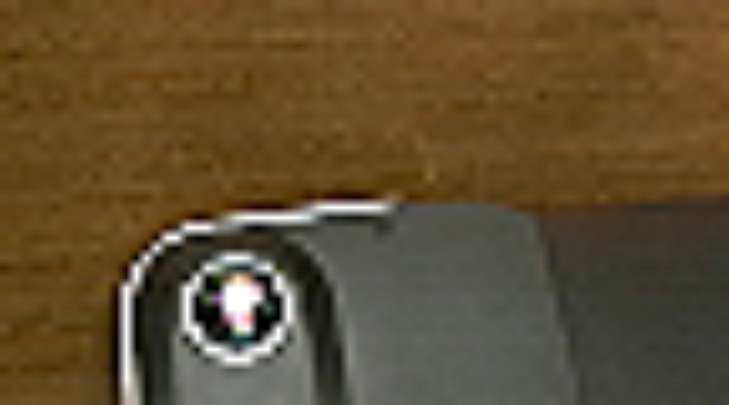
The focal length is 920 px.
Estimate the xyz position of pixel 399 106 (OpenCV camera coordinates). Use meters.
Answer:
(0.033, -0.084, 0.823)

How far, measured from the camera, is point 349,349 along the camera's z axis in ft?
1.563

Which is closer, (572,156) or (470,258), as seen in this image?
(470,258)

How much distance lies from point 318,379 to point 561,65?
504 millimetres

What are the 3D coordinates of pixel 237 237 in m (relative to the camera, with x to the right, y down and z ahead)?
(-0.064, 0.019, 0.492)

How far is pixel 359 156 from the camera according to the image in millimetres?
777

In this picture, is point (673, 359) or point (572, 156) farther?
point (572, 156)

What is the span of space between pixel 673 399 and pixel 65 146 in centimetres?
54.4

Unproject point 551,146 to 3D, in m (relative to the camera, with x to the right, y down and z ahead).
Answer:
(0.161, -0.048, 0.783)

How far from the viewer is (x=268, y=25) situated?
870mm

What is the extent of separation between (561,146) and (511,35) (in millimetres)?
136

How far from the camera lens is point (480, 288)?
0.500 metres

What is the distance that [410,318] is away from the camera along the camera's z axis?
0.488 metres

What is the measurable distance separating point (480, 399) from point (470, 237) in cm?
9.4

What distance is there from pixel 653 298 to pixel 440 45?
38.3 centimetres

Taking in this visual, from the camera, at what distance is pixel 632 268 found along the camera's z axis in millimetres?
564

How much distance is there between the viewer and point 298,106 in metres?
0.828

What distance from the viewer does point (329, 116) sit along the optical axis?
0.821 metres

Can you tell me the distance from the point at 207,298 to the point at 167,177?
340mm

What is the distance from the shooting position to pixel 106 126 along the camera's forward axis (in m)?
0.827
